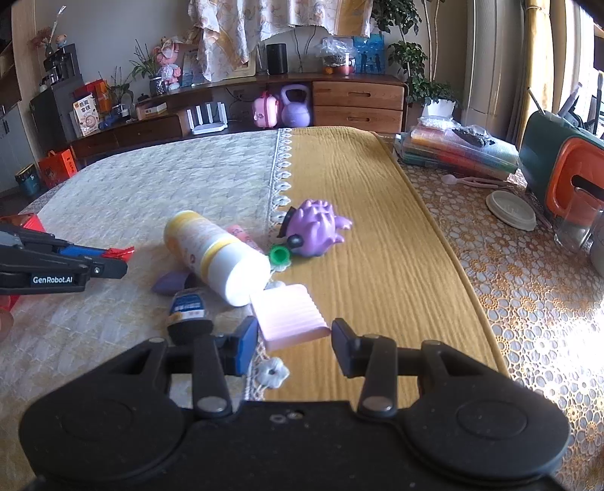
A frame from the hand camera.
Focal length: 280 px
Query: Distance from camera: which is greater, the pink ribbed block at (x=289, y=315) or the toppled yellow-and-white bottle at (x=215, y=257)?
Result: toppled yellow-and-white bottle
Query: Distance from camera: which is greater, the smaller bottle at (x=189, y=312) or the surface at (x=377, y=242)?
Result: surface at (x=377, y=242)
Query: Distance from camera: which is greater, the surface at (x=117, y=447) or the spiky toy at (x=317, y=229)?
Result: spiky toy at (x=317, y=229)
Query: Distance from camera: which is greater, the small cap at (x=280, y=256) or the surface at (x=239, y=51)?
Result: surface at (x=239, y=51)
